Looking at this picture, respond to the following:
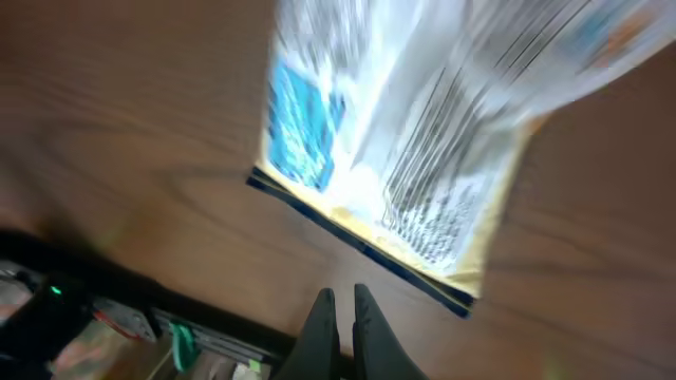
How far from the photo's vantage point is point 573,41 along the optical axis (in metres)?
0.121

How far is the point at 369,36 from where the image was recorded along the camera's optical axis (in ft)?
0.463

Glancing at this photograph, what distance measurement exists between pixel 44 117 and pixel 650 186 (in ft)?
1.174

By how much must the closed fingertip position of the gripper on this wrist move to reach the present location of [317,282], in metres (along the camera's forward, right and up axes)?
(0.167, -0.013, -0.037)

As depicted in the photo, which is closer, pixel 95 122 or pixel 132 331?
pixel 95 122

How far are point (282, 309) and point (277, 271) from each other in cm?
5.6

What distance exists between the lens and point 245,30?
0.514 ft

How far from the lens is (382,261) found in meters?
0.223

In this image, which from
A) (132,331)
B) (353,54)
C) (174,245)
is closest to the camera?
(353,54)

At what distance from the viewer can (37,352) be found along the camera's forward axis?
1.076 feet

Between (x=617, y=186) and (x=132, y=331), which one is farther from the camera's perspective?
(x=132, y=331)

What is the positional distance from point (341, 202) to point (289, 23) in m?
0.100

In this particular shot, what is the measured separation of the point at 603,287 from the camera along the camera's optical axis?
7.12 inches

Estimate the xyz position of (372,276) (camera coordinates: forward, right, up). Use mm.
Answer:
(237, 26, -60)

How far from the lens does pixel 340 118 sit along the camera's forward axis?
0.169 meters

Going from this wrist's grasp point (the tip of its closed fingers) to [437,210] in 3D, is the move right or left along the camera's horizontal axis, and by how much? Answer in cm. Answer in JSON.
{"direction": "right", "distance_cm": 5.6}

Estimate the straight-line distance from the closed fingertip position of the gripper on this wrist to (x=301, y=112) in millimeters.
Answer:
109

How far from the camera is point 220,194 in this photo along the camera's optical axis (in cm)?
23.4

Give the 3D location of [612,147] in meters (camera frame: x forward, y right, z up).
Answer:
(0.138, 0.112, 0.017)

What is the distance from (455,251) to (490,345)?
97mm

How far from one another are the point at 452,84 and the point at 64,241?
41.7cm

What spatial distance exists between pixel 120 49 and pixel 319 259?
0.573ft

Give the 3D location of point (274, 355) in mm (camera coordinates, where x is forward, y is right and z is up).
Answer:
(329, -59, -161)

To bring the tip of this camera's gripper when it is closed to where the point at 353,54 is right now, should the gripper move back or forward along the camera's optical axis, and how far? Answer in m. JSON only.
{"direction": "forward", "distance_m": 0.053}

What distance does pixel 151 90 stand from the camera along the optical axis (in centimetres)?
19.6

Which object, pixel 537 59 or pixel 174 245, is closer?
pixel 537 59

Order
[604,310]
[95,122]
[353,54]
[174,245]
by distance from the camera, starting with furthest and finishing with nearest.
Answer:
[174,245] > [95,122] > [604,310] > [353,54]
